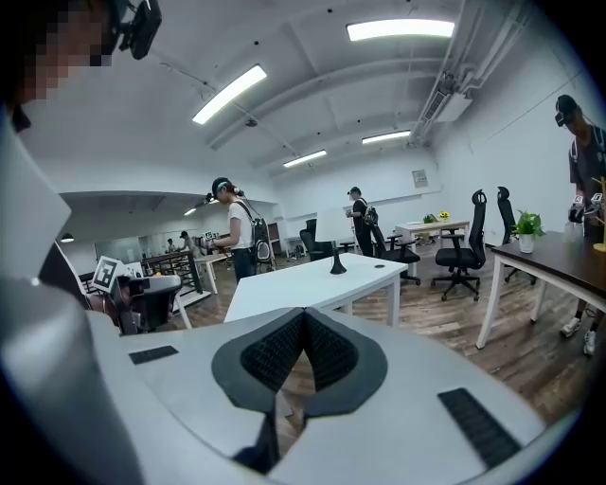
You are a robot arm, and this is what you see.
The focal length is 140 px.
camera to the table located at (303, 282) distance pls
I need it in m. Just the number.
0.75

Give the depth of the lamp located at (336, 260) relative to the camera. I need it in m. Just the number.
0.82

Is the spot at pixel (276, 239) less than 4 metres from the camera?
no

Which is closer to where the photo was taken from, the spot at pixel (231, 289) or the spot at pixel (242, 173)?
spot at pixel (231, 289)

